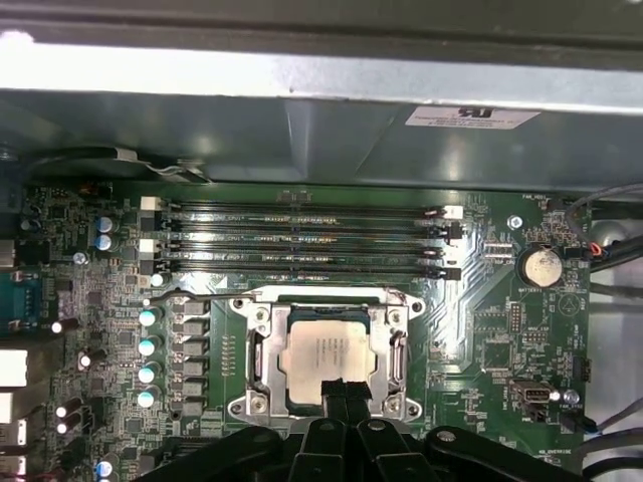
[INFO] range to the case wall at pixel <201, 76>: 60 mm
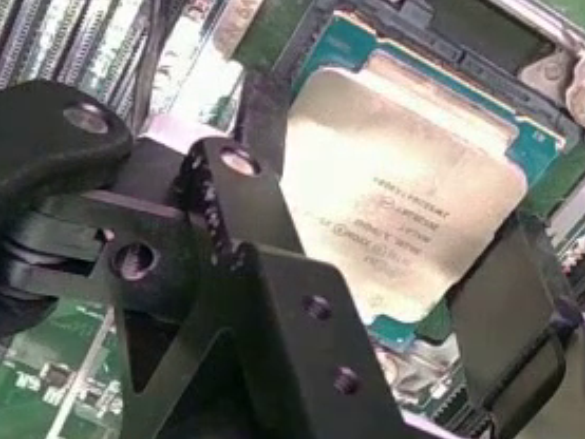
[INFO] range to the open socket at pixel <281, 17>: 141 mm
